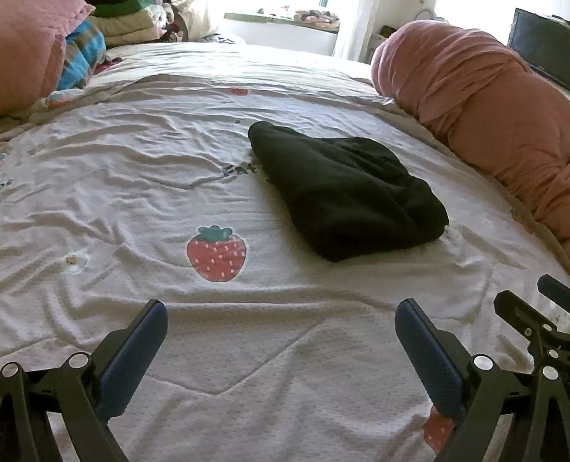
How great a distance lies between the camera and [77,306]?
17.8 centimetres

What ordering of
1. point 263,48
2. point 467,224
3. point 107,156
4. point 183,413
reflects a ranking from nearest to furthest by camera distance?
point 183,413
point 107,156
point 467,224
point 263,48

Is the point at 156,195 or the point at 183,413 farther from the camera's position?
the point at 156,195

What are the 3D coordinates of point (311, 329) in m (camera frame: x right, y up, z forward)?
(0.021, -0.077, 0.209)

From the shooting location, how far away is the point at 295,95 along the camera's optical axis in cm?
65.3

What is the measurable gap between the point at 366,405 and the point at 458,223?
0.957 ft

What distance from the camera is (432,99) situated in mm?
560

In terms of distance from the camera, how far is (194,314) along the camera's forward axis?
0.200 metres

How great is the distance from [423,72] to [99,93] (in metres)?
0.776

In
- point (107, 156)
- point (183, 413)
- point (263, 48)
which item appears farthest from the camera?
point (263, 48)

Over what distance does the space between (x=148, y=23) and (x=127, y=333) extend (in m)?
1.846

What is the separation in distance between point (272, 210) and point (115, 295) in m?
0.192

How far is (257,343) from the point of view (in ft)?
0.631

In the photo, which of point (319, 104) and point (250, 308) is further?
point (319, 104)

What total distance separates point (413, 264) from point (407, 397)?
0.505ft

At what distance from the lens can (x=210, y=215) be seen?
0.297 m

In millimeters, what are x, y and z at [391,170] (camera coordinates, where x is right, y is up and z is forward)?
(140, 79, 346)

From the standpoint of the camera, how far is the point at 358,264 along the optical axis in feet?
0.903

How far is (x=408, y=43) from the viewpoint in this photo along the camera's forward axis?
564mm

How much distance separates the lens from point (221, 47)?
125.2 cm

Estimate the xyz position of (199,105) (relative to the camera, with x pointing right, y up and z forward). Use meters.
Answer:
(-0.177, 0.261, 0.521)

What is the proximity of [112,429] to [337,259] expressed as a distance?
0.243 meters
